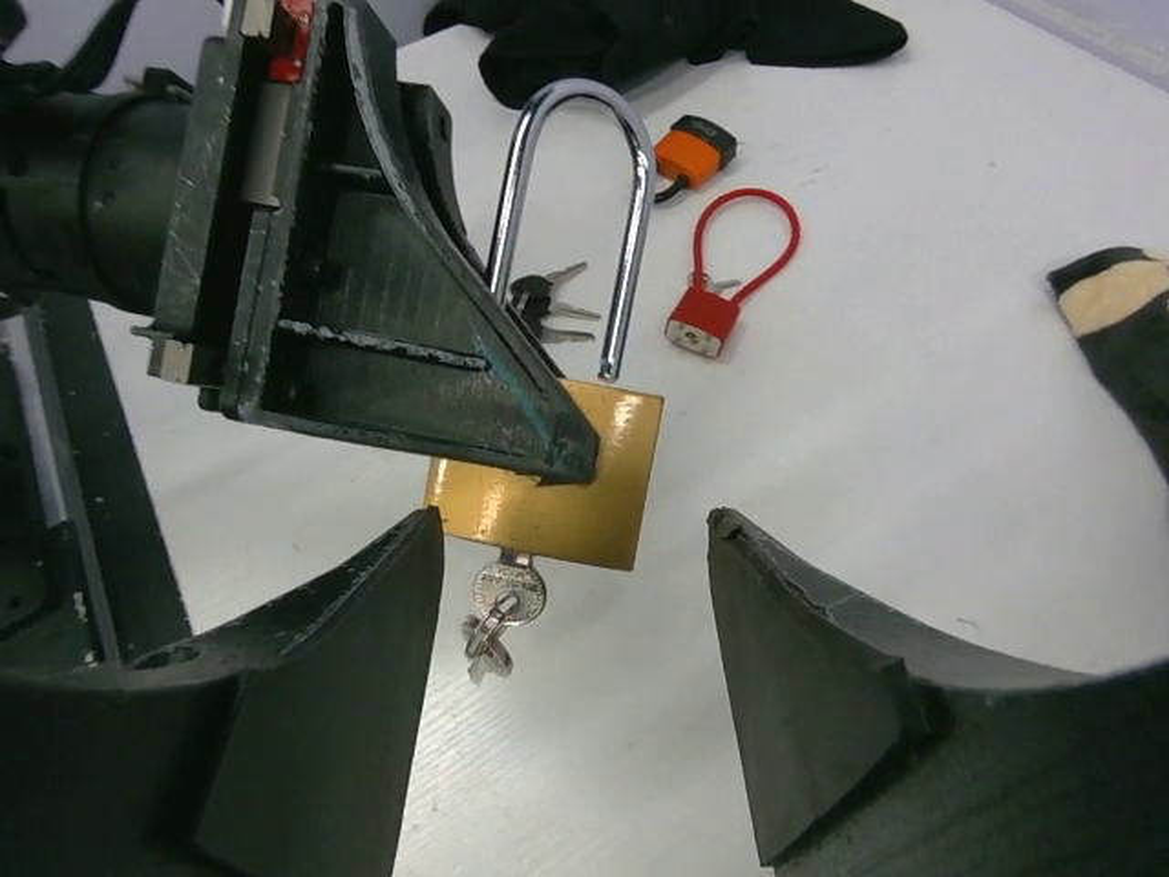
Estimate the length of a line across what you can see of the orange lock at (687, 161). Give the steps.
Physical size: about 4.3 cm
Opposite edges: (663, 137), (708, 182)
Size in the image = sqrt((708 - 663)^2 + (182 - 137)^2) = 64 px
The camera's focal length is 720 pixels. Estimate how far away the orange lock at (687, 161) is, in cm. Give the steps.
Distance = focal length * physical size / size in the image = 720 * 4.3 / 64 = 48.4 cm
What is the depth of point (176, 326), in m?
0.156
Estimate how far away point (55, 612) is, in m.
0.350
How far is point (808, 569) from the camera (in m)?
0.108
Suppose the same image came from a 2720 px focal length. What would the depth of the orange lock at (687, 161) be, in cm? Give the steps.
Distance = focal length * physical size / size in the image = 2720 * 4.3 / 64 = 182.8 cm
